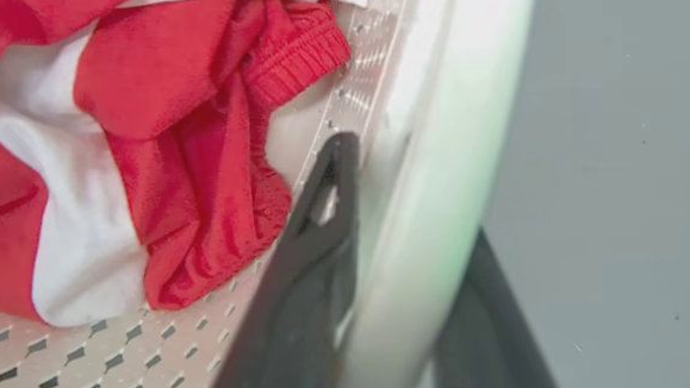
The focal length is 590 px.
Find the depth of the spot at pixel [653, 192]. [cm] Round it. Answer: Approx. 45 centimeters.
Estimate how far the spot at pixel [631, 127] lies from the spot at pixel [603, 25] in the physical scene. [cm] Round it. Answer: Approx. 8 centimeters.
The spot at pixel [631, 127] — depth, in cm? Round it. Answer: Approx. 45 centimeters.
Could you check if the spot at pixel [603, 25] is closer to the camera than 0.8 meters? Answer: Yep.
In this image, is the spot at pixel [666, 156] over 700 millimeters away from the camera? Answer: Nope.
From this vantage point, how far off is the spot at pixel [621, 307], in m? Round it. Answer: Approx. 0.45 meters.
